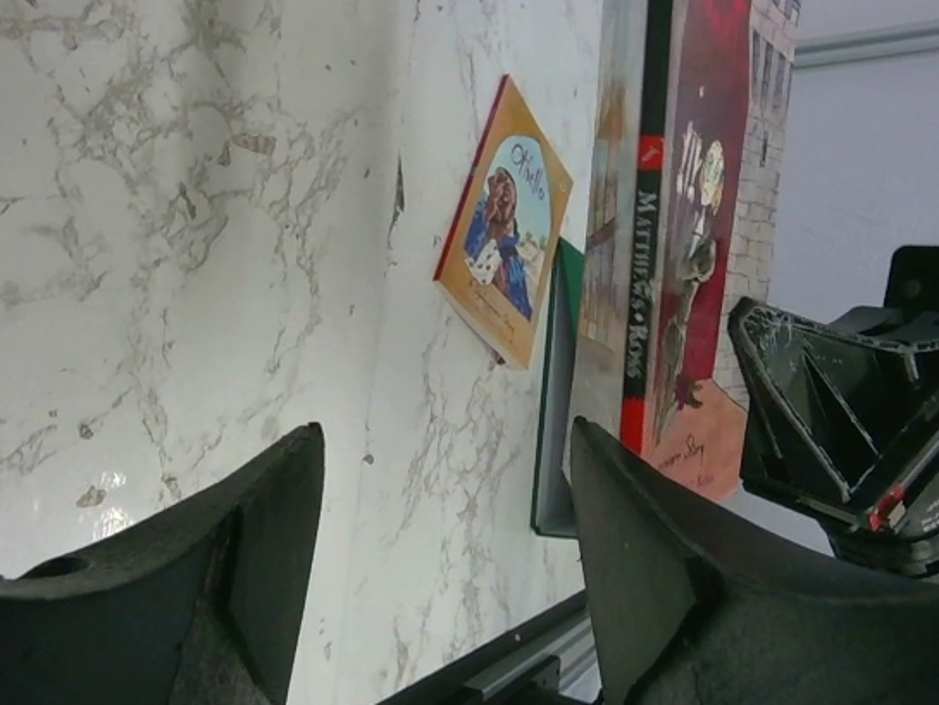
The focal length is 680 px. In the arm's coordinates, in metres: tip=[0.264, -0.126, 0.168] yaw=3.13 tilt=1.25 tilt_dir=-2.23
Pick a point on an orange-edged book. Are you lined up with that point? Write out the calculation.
Orange-edged book: at (495, 268)
Going straight down, the gripper lands at: (39, 409)
Error right in the image ~ 0.334 m
Error up in the image ~ 0.079 m
Image right, in the arm's axes = (cos(yaw), sin(yaw)) = (cos(3.13), sin(3.13)) = (-1.000, 0.012)
Image up, in the arm's axes = (-sin(yaw), cos(yaw)) = (-0.012, -1.000)
Move = error right * image right + error up * image up = 0.334 * (-1.000, 0.012) + 0.079 * (-0.012, -1.000) = (-0.335, -0.075) m
New position = tip + move = (0.264, -0.126) + (-0.335, -0.075) = (-0.071, -0.201) m
Length of the move = sqrt((-0.335)**2 + (-0.075)**2) = 0.343 m
Lined up (within 0.02 m)? 0.343 >= 0.02, so no
